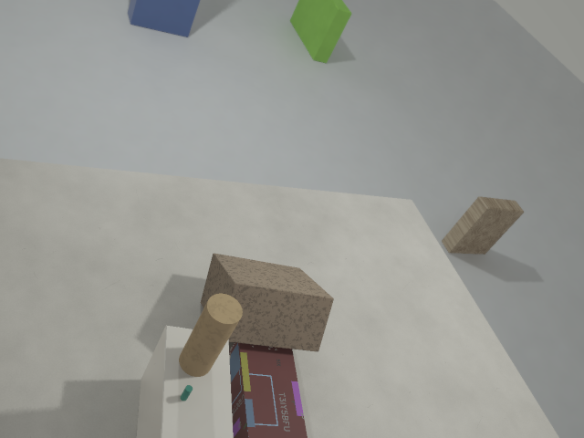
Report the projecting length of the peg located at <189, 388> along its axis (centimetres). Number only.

1.1

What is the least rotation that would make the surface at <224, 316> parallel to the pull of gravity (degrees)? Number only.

90

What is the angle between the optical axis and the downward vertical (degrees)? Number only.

53

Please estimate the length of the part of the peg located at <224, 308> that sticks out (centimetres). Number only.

5.6

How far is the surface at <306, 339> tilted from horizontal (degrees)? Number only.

58

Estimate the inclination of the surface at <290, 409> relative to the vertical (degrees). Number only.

90

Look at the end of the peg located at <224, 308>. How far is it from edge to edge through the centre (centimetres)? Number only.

2.1

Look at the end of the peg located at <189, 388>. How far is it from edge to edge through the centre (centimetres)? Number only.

0.4

